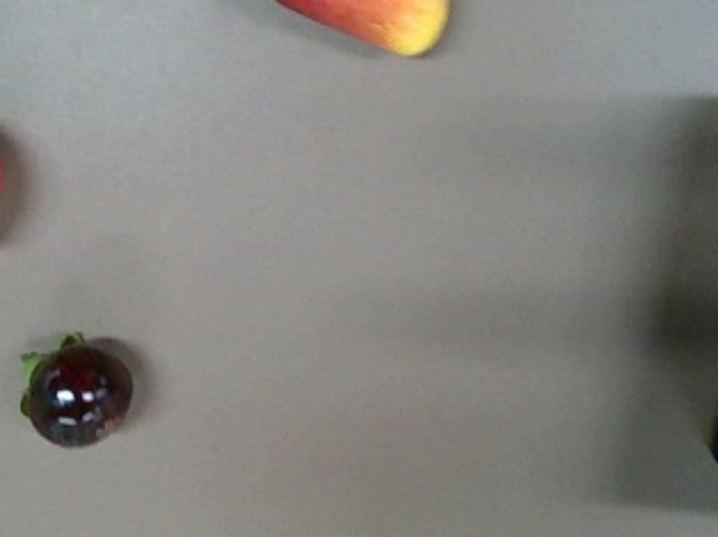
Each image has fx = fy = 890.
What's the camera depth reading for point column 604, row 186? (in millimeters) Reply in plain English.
Along the camera's viewing axis, point column 604, row 186 is 521 mm out.

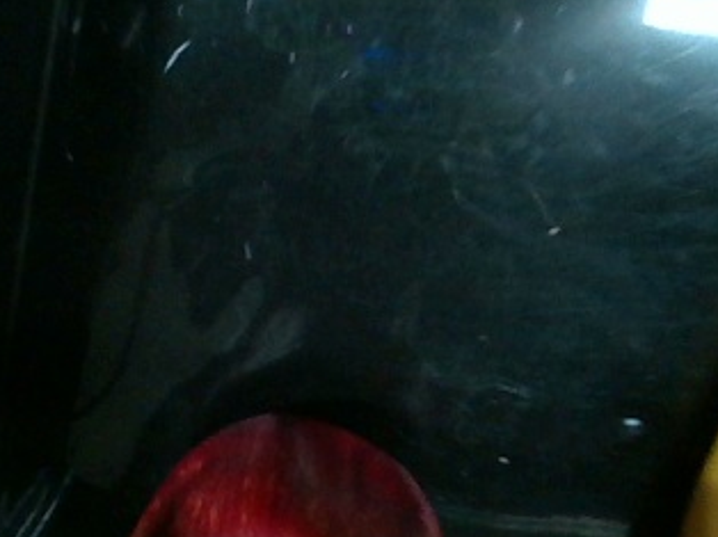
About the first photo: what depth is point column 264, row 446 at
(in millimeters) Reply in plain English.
The camera is separated from point column 264, row 446 by 550 mm.

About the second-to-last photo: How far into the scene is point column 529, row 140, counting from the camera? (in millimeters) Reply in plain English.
The depth of point column 529, row 140 is 513 mm.

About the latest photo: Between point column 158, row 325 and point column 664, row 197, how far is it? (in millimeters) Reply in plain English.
The 3D distance between point column 664, row 197 and point column 158, row 325 comes to 119 mm.

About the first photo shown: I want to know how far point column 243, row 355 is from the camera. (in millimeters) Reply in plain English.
The camera is separated from point column 243, row 355 by 535 mm.

